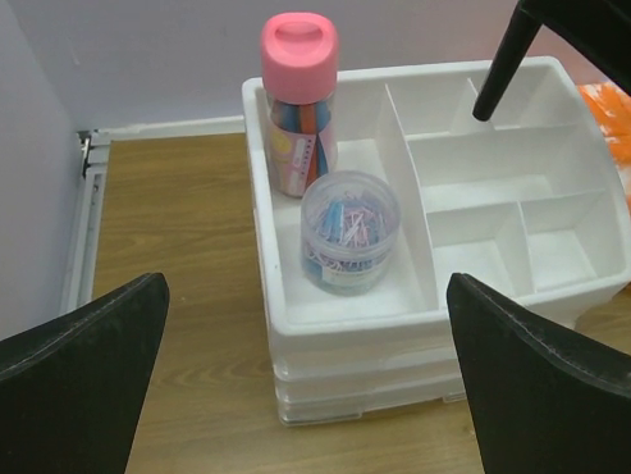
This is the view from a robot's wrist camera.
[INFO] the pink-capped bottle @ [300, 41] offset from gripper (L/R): left: 0.8 centimeters
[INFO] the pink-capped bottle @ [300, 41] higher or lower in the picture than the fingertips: higher
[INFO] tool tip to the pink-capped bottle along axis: 15.6 centimeters
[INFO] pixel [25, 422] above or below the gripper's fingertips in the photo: below
